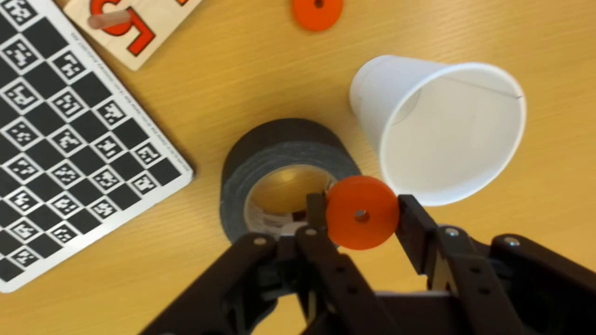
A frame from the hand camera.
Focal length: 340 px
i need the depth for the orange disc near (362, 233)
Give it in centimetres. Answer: I'd estimate 16.4 centimetres.
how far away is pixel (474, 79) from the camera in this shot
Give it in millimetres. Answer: Estimated at 216 millimetres.
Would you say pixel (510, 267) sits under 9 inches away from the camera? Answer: yes
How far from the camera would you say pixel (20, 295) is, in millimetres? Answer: It's about 330 millimetres away.
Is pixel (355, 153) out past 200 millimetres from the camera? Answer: yes
